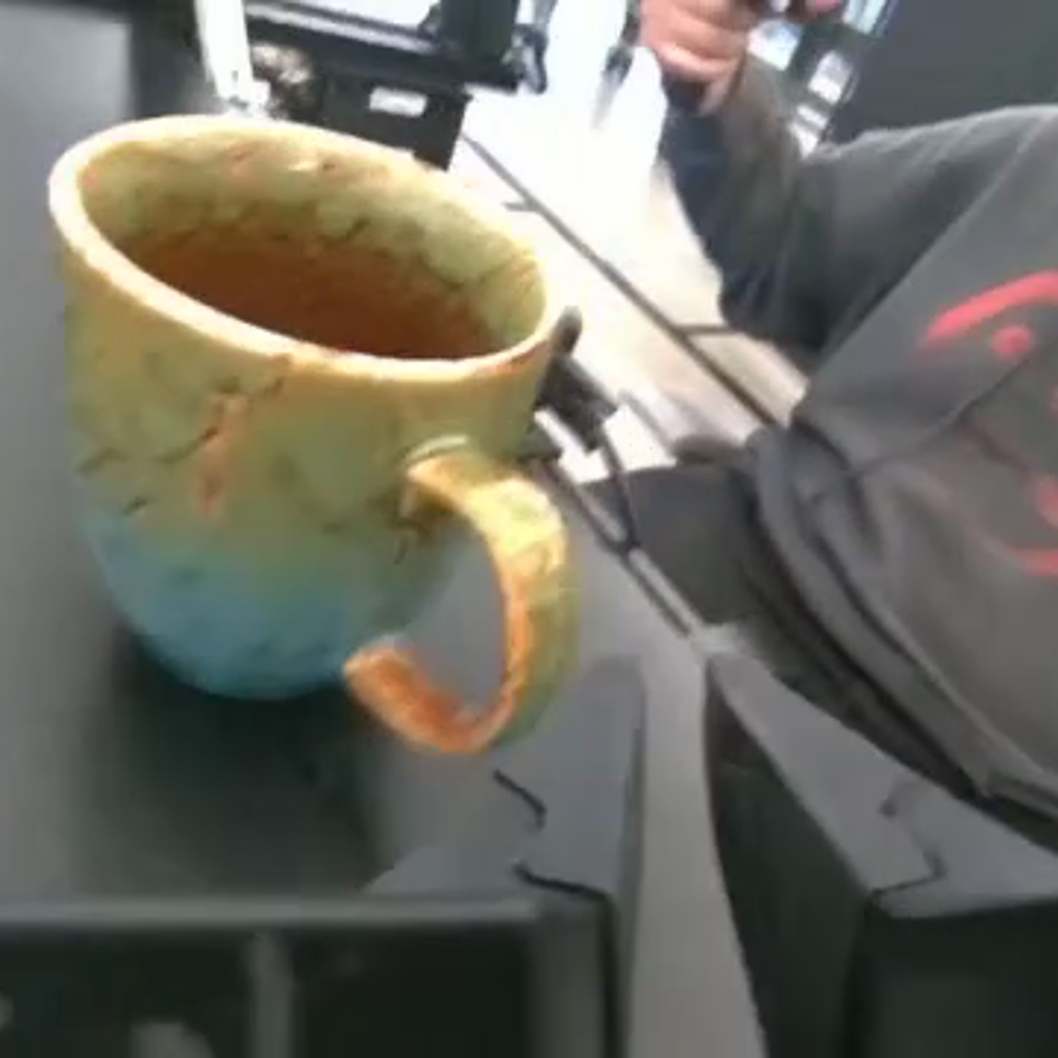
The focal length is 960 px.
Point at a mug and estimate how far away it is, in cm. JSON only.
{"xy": [218, 268], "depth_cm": 22.5}
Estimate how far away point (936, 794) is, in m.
0.071
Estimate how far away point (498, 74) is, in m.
0.747
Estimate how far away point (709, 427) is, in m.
0.959
